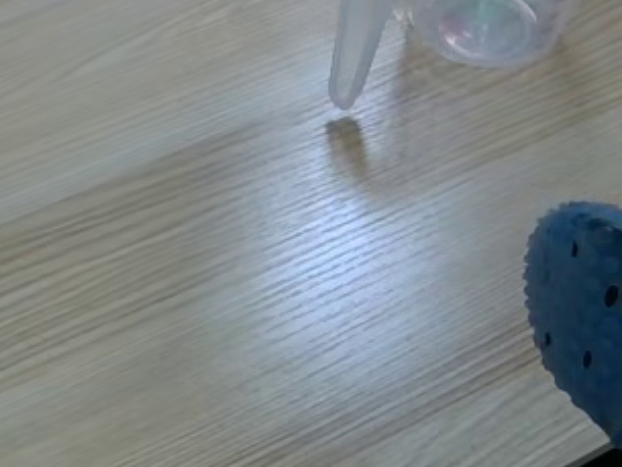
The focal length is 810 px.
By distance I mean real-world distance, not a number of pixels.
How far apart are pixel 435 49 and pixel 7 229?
0.747 ft

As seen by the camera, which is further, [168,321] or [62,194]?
[62,194]

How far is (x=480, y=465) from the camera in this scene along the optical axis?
0.296 meters

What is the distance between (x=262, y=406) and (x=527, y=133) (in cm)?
17.9

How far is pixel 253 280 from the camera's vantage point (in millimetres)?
337

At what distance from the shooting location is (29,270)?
0.337 m

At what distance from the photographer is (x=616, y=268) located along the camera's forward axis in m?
0.104

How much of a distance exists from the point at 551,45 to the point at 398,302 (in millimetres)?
168

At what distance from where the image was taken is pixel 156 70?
0.407m

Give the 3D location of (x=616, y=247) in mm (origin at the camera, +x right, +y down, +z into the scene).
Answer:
(36, 2, 103)

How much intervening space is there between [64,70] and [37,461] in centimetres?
21.0

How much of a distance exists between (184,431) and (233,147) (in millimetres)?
139

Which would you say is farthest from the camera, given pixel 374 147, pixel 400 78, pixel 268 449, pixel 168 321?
pixel 400 78

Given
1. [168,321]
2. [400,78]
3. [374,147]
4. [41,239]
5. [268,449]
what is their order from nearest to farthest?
1. [268,449]
2. [168,321]
3. [41,239]
4. [374,147]
5. [400,78]

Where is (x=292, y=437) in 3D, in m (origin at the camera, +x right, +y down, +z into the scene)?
(-0.008, 0.075, 0.300)

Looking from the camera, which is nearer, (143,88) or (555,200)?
(555,200)

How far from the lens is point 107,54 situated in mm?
413

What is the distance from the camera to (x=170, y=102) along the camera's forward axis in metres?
0.394

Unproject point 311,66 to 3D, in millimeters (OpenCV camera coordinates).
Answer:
(-1, -85, 408)

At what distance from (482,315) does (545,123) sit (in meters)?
0.109

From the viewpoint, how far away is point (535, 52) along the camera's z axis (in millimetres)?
403

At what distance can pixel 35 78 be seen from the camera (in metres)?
0.403

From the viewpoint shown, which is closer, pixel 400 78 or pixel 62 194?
pixel 62 194
